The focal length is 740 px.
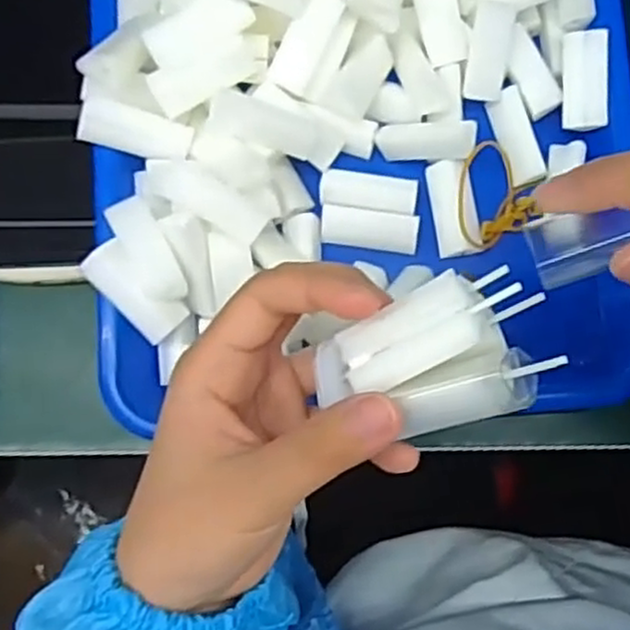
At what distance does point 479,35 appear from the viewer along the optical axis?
1.108ft

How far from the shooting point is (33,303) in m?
0.369

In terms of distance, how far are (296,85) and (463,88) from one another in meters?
0.081

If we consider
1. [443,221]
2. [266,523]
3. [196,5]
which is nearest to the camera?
[266,523]

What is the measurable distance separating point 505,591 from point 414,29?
0.295m

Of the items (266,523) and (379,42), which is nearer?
(266,523)

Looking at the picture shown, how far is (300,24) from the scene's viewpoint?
0.323 m

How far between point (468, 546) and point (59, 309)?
263mm

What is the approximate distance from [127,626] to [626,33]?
0.326m

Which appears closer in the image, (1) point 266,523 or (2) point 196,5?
(1) point 266,523

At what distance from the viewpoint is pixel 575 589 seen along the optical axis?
40.8 cm

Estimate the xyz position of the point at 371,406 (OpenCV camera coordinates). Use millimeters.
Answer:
(18, 27, 220)

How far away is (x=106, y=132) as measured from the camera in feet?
1.096

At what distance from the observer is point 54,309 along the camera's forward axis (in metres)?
0.373

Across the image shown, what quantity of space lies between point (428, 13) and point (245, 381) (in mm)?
201

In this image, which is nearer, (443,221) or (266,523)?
(266,523)

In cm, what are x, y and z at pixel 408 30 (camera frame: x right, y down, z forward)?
(4.6, -13.6, 34.6)

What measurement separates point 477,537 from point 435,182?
219 mm

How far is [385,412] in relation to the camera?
0.717ft

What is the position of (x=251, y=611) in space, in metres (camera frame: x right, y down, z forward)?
(-0.021, 0.107, 0.273)

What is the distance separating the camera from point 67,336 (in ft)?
1.232

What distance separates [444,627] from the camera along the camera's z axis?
0.354 m

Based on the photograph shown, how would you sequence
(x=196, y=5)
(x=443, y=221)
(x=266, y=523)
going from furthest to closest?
(x=443, y=221)
(x=196, y=5)
(x=266, y=523)
